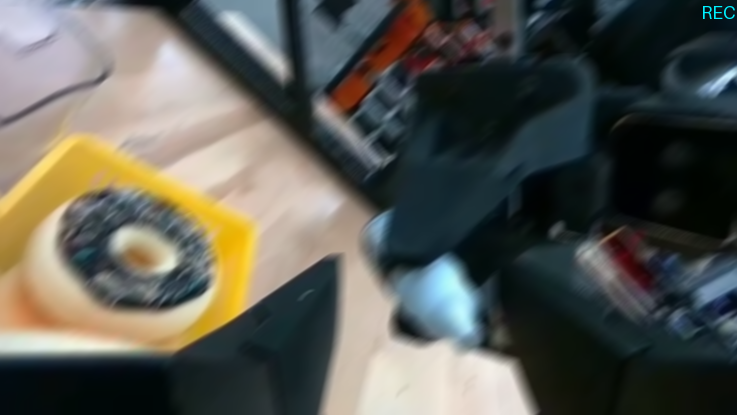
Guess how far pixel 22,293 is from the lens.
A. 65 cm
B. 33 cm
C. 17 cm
C
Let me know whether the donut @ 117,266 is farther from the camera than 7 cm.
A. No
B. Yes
B
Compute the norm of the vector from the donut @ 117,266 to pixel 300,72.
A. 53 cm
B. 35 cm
B
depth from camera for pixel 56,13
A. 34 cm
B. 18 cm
A
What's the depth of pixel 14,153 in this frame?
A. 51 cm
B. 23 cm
B
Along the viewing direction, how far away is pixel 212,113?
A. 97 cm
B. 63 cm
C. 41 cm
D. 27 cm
C
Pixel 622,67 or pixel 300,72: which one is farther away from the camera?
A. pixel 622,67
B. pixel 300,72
B
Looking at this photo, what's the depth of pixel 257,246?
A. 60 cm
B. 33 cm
B
